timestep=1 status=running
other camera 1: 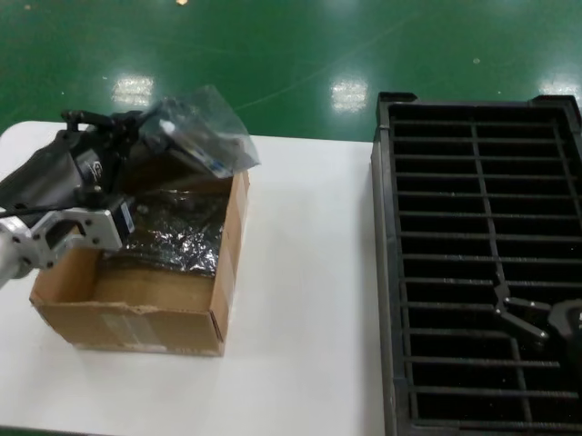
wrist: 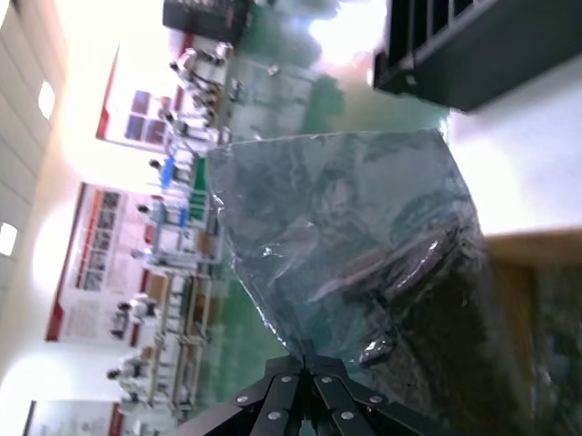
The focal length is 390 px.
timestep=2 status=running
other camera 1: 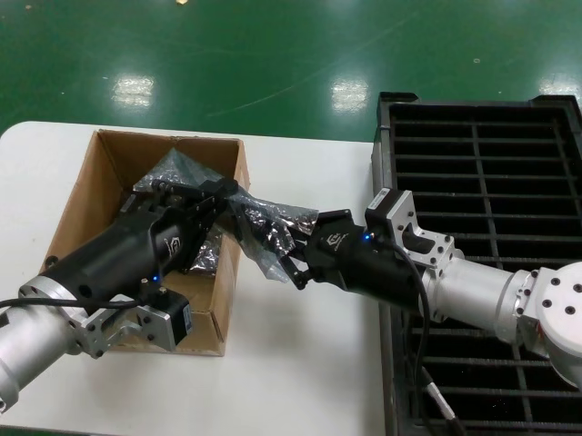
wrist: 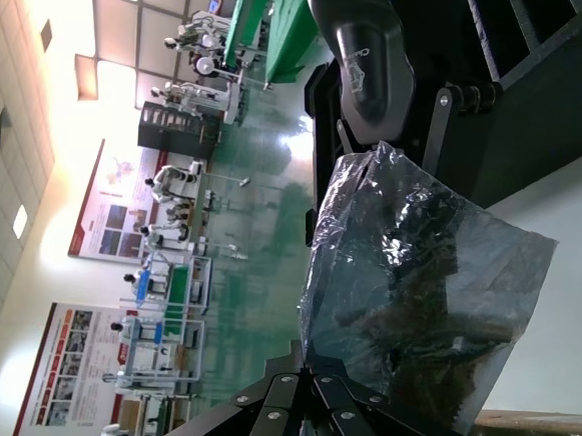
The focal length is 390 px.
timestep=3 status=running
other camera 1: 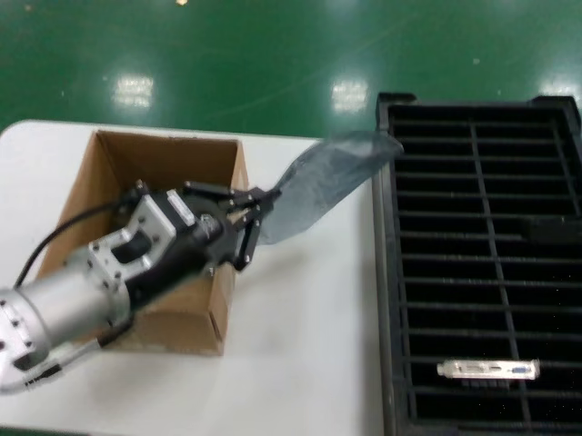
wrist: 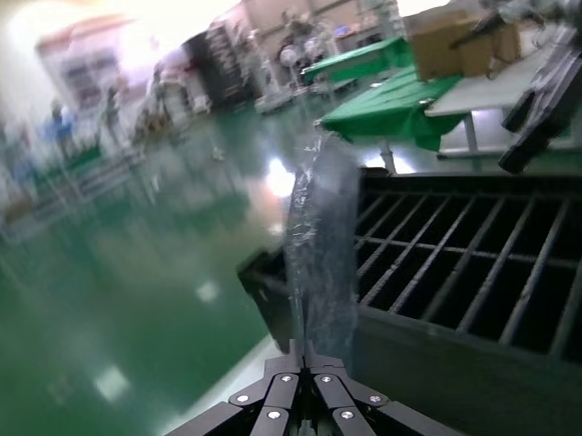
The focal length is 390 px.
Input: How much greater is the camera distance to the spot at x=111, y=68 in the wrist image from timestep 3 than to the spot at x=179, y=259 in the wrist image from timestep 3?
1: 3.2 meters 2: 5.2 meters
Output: 1: 3.2 meters
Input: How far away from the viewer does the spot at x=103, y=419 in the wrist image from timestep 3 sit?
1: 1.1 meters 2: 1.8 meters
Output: 2: 1.8 meters
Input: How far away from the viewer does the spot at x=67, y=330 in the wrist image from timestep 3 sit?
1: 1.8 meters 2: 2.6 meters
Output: 2: 2.6 meters
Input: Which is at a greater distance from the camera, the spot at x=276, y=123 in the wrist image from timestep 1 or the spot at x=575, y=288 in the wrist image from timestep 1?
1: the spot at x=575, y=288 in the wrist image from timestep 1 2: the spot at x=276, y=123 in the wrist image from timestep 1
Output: 2: the spot at x=276, y=123 in the wrist image from timestep 1
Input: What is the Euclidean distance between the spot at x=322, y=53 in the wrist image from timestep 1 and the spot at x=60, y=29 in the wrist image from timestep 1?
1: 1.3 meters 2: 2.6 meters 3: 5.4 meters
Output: 3: 5.4 meters
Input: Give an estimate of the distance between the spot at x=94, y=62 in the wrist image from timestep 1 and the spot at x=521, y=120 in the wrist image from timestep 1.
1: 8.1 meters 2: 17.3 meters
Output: 1: 8.1 meters
